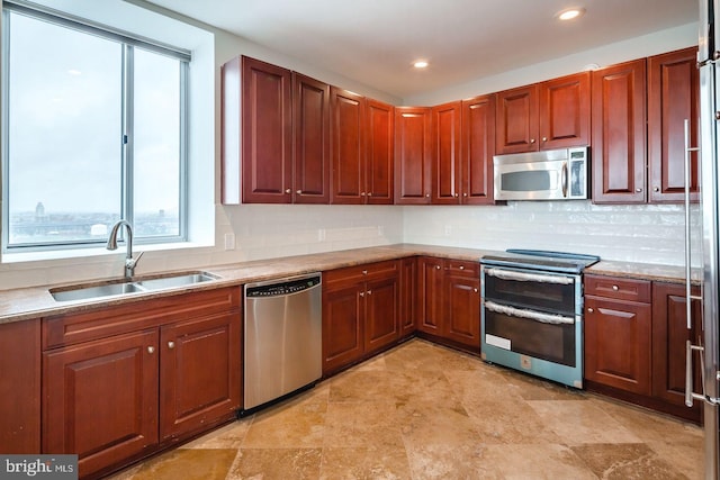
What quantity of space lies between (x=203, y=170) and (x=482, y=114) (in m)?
2.57

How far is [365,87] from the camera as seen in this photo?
14.0ft

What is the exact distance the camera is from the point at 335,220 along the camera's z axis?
12.9 ft

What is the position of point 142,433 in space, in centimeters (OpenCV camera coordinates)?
(-116, 103, 203)

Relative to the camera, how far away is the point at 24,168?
2367 mm

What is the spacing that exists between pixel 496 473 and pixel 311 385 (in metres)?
1.43

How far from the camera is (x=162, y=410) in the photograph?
210cm

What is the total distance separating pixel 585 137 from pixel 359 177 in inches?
75.5

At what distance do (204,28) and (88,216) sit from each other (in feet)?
5.19

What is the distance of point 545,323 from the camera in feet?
9.82

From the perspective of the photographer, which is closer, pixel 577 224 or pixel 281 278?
pixel 281 278

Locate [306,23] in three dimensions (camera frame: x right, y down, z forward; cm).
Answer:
(-40, -161, 281)

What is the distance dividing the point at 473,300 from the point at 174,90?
3.11 metres

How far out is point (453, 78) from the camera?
4.03 m

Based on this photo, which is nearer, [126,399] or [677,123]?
[126,399]

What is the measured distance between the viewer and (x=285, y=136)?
9.67ft

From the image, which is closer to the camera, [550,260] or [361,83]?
[550,260]

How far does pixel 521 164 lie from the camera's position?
3352 mm

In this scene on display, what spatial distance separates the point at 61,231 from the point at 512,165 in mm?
3522

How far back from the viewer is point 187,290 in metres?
2.18

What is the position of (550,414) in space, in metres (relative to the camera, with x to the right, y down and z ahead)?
(1.29, 1.18, 2.56)

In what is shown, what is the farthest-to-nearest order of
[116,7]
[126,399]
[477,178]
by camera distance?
[477,178] → [116,7] → [126,399]

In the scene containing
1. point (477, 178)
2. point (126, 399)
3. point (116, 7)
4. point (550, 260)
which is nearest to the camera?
point (126, 399)
